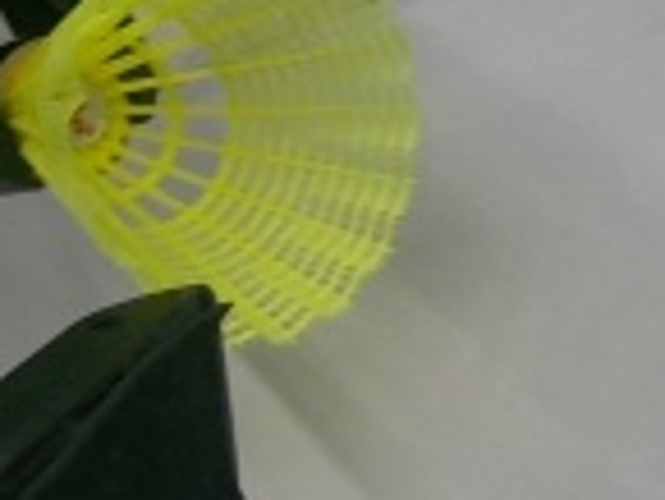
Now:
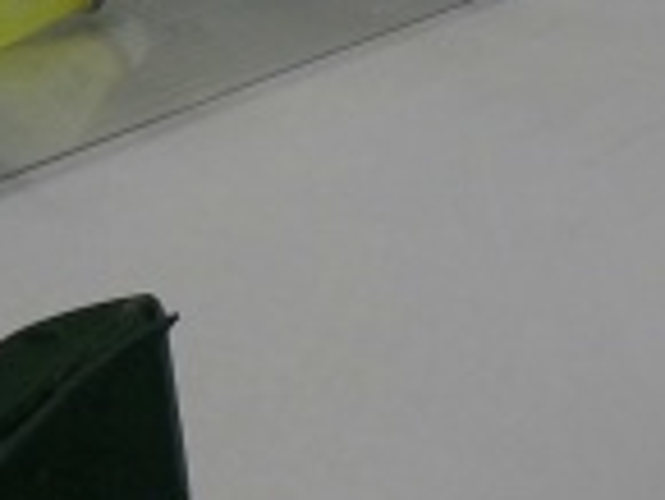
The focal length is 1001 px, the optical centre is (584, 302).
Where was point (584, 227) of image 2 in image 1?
out of view
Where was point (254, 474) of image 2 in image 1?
out of view
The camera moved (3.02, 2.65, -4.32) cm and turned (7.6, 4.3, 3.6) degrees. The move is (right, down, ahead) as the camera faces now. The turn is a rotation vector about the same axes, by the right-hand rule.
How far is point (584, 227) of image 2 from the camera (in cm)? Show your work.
Match in image 1: out of view, so can't triangulate
Depth by eye ~ 27.6 cm
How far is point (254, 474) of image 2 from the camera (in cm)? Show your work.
Match in image 1: out of view, so can't triangulate
Depth by eye ~ 20.3 cm
